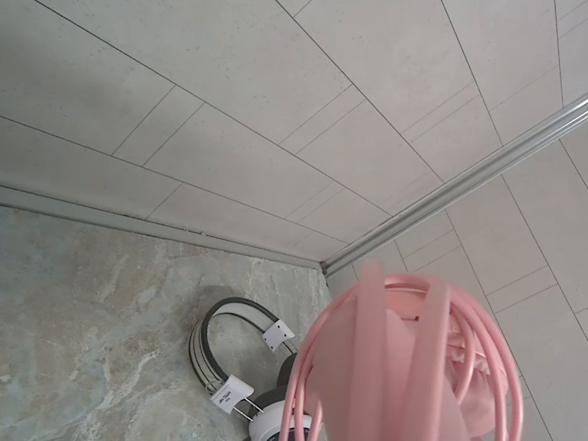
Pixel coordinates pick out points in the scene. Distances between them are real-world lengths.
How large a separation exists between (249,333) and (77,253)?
25.3 centimetres

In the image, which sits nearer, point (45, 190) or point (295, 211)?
point (45, 190)

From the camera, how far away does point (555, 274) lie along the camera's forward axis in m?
0.674

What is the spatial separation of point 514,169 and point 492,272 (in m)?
0.202

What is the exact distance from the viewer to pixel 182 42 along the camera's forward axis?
42.6cm

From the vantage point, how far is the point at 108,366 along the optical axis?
0.454 metres

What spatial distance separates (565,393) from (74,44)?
83.5 cm

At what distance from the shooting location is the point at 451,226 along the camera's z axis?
81.7 centimetres

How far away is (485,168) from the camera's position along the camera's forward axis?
77.8 centimetres

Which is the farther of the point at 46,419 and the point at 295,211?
the point at 295,211

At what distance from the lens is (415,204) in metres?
0.859

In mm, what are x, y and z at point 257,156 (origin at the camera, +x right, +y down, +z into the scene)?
(-46, -79, 592)

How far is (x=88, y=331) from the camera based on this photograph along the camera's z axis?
461 mm

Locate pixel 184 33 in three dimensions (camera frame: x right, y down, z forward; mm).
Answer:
(-96, -160, 418)

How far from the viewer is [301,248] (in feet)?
2.876

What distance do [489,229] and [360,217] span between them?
27.2 centimetres

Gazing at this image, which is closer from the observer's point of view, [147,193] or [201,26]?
[201,26]

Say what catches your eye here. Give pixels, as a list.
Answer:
- pink band [406,415]
